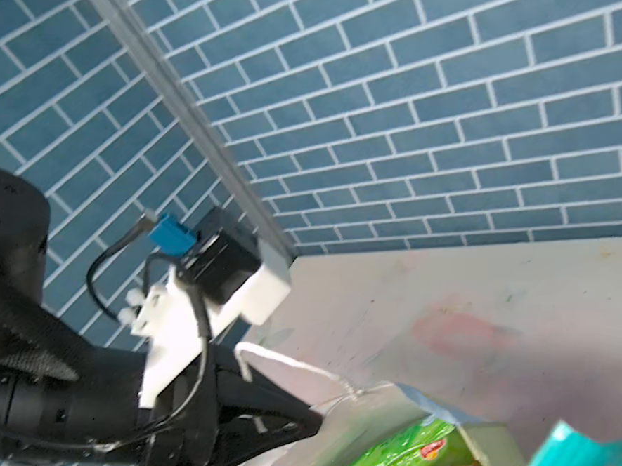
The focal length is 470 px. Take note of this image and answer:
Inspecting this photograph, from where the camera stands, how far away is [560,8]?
0.551 meters

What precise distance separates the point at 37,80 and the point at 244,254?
71.1 cm

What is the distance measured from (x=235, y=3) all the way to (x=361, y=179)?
0.312 m

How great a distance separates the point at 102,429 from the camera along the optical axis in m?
0.256

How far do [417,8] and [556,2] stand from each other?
0.572ft

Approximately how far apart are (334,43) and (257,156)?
12.01 inches

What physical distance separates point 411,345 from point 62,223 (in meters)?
0.563

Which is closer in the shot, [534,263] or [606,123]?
[606,123]

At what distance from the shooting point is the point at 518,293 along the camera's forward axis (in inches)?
26.34

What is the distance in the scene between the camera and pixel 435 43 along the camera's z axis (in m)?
0.665

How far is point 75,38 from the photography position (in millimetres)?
867

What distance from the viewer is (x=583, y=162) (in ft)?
2.096

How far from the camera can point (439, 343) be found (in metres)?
0.680

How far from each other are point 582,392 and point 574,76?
14.66 inches

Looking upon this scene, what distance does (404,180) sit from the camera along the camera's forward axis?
33.06 inches

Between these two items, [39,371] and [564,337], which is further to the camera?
[564,337]

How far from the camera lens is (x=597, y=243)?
2.165 feet

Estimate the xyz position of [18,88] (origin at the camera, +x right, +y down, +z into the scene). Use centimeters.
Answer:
(-39.9, -18.0, 80.4)

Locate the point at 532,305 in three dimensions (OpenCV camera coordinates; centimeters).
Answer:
(32.4, 9.7, 63.9)

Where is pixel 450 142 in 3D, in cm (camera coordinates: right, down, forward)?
(22.4, -13.0, 74.5)

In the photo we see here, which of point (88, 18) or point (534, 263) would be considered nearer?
point (534, 263)

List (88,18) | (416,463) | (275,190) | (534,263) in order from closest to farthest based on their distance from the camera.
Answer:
(416,463)
(534,263)
(88,18)
(275,190)

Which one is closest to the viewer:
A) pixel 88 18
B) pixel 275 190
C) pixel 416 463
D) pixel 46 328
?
pixel 46 328
